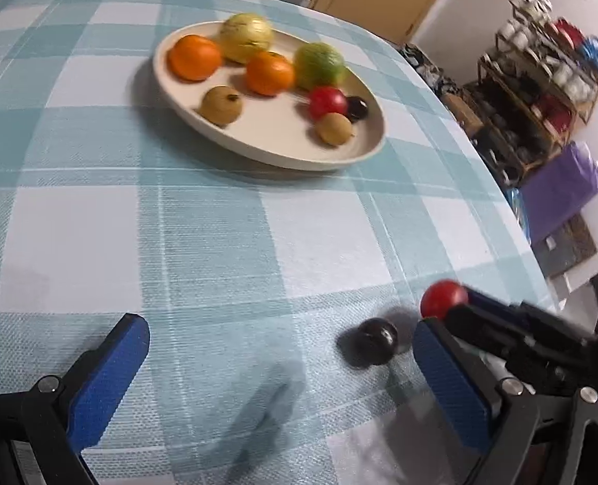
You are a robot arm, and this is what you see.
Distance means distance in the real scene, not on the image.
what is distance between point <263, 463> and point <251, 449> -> Somewhere around 0.9 cm.
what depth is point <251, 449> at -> 12.0 cm from the camera.
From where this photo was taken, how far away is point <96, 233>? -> Its depth is about 13.7 cm.
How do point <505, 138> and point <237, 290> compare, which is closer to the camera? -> It's point <237, 290>.
